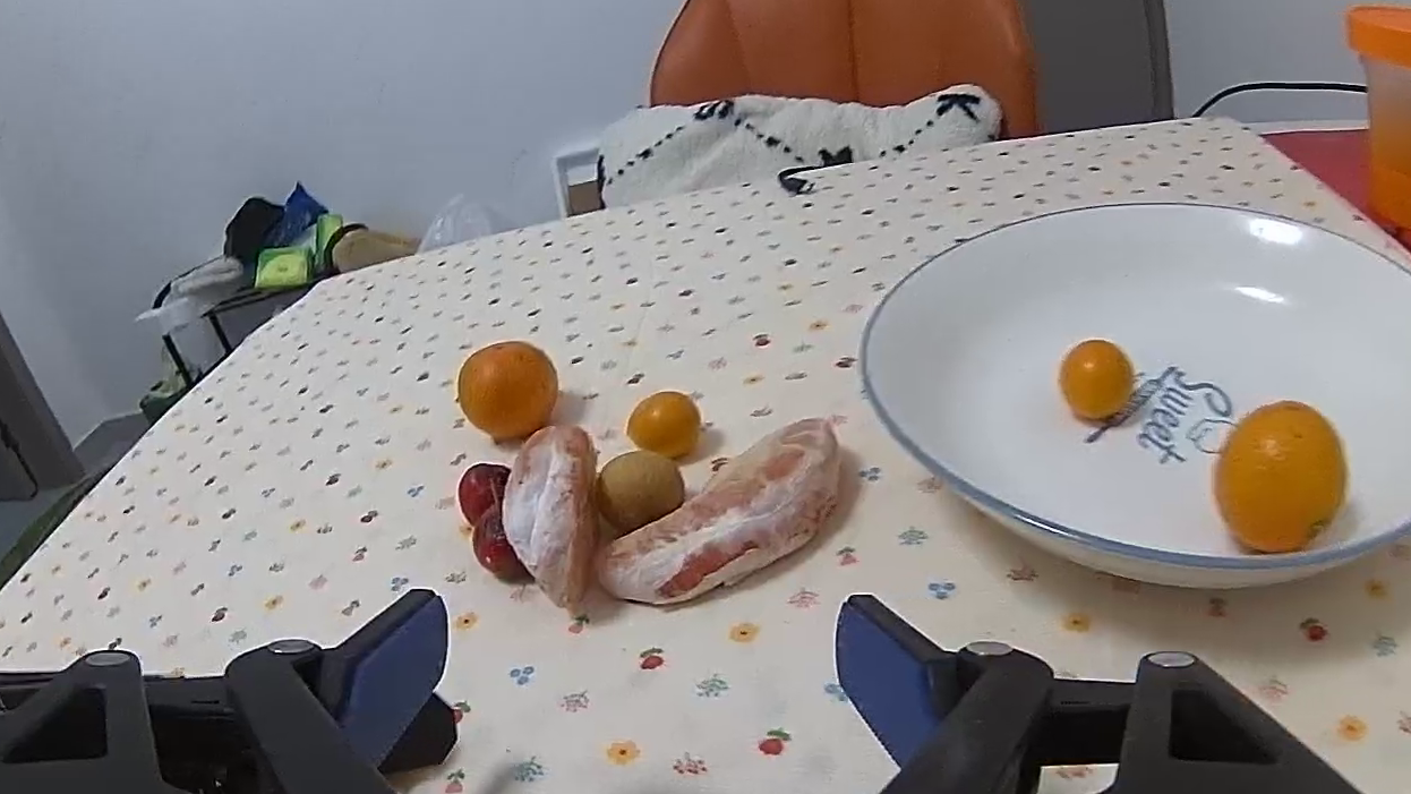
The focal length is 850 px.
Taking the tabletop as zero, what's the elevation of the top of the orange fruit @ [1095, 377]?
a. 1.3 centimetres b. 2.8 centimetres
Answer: b. 2.8 centimetres
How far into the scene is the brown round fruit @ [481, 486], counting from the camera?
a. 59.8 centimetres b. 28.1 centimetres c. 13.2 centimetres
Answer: b. 28.1 centimetres
